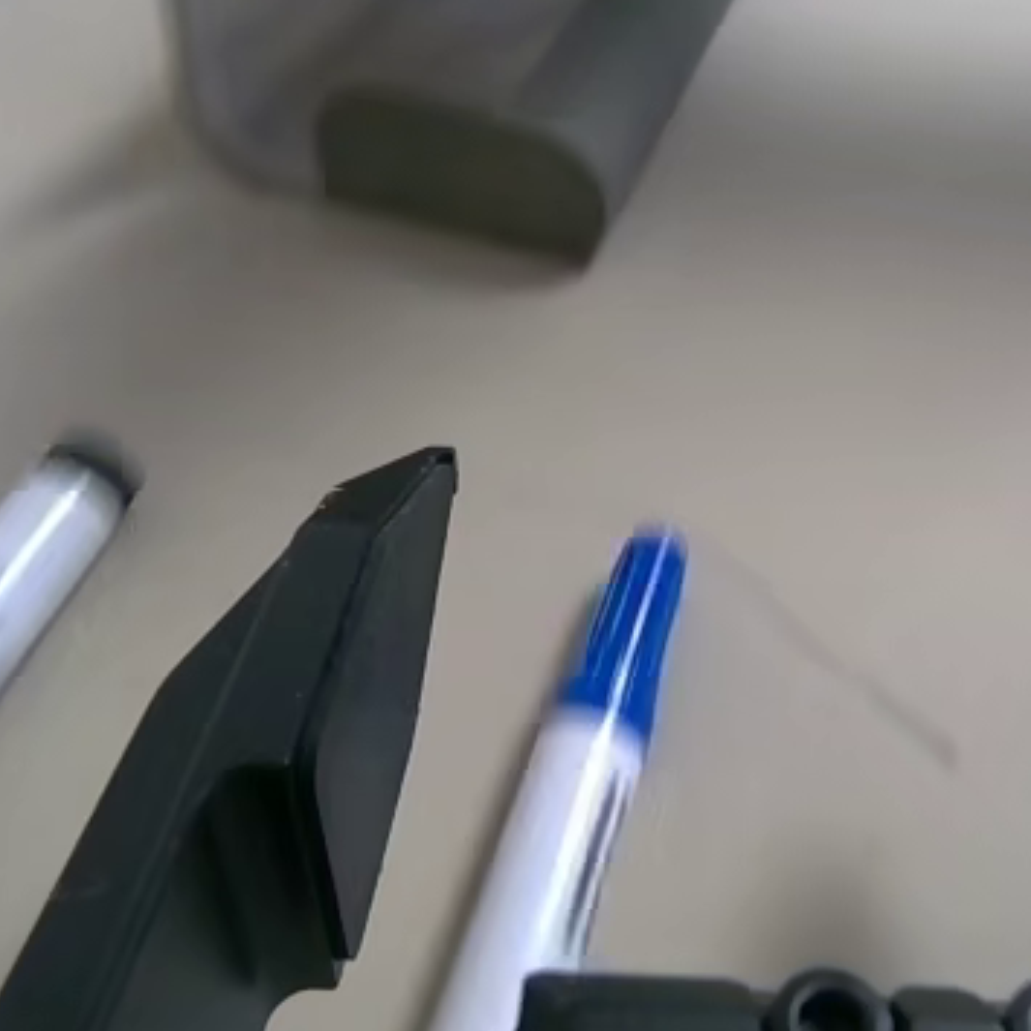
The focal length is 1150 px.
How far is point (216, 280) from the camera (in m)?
0.206
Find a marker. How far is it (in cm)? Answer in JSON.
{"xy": [541, 893], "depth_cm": 13.2}
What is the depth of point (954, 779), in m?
0.153
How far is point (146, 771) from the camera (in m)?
0.077
